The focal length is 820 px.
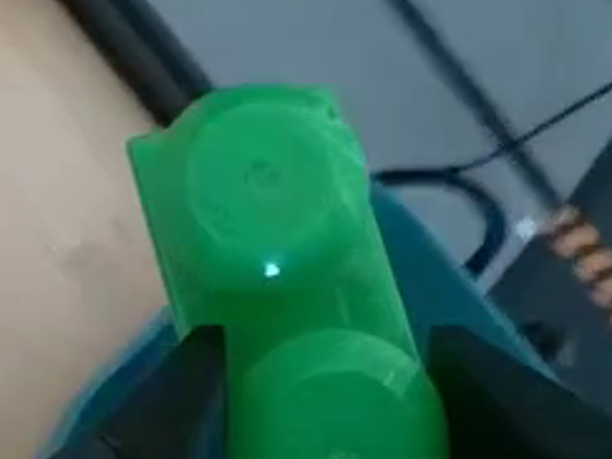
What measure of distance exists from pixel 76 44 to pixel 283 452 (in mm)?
234

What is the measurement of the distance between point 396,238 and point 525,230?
140.7 centimetres

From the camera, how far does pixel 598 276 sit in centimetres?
166.0

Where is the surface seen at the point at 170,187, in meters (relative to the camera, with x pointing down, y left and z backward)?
(-0.005, 0.018, -0.106)

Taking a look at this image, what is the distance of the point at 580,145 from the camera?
176.8 centimetres

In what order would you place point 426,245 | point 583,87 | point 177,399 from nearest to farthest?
point 177,399, point 426,245, point 583,87

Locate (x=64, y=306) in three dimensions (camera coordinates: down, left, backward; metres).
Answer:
(0.025, 0.080, -0.263)

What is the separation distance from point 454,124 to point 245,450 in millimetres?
1535

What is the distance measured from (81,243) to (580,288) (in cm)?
148.8

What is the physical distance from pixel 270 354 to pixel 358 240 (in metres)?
0.020

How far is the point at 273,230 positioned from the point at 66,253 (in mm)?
183

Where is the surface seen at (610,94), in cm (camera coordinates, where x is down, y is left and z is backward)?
(-30.3, -67.9, -187.5)

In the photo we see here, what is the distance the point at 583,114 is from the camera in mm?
1804

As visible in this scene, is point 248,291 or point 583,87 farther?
point 583,87

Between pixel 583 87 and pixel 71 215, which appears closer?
pixel 71 215

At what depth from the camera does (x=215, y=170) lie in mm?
103

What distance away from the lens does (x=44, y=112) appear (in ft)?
0.917

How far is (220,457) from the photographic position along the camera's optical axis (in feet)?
0.278

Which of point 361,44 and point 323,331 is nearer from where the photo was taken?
point 323,331

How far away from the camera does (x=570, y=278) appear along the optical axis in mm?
1621

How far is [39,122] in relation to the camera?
0.277 meters

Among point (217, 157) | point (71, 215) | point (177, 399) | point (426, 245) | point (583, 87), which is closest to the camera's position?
point (177, 399)

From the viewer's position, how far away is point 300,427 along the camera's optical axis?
9.5 centimetres
